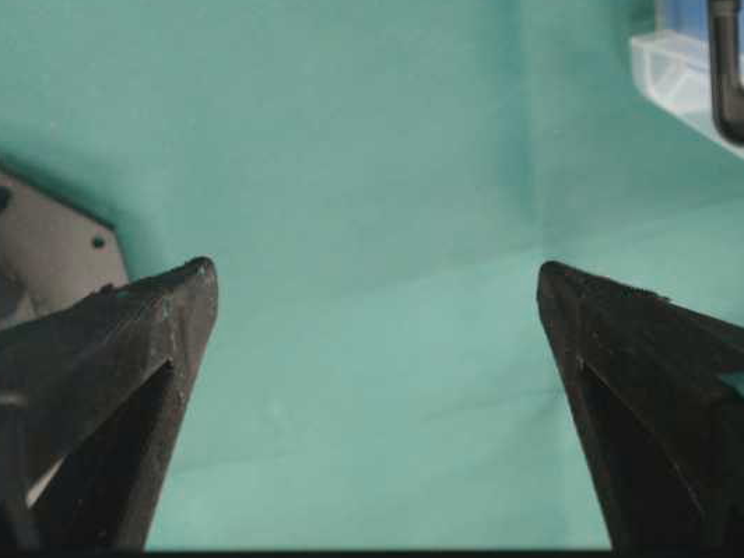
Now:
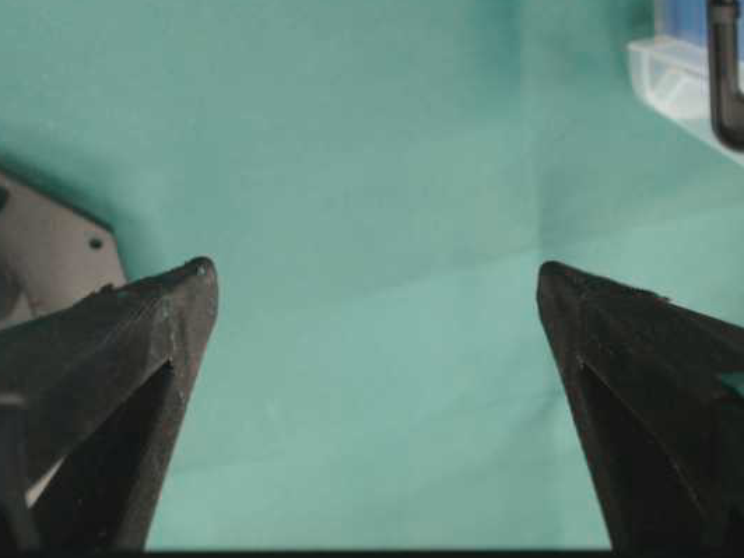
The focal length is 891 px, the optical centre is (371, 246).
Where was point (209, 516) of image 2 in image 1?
[211, 517]
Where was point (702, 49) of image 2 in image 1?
[703, 43]
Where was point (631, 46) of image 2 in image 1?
[632, 42]
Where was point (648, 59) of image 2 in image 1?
[649, 54]
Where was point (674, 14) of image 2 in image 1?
[675, 9]
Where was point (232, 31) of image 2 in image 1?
[233, 30]
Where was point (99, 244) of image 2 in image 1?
[102, 243]
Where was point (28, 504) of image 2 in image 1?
on the gripper
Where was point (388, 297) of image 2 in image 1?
[389, 296]
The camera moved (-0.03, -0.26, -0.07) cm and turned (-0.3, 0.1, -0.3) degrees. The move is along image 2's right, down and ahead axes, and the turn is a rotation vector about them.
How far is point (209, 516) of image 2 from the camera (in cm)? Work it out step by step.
In image 1: (211, 517)
Lens distortion: small
Corrected for the turn = (211, 517) rotated by (0.3, -0.1, 0.3) degrees = (208, 511)
Disparity in y = 511 - 516 = -5 px, too small to triangulate
Depth ≈ 45.4 cm
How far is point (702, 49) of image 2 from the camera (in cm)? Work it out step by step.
In image 1: (703, 43)
Lens distortion: small
Corrected for the turn = (703, 43) rotated by (0.3, -0.1, 0.3) degrees = (703, 40)
Disparity in y = 40 - 49 = -9 px, too small to triangulate
Depth ≈ 35.1 cm
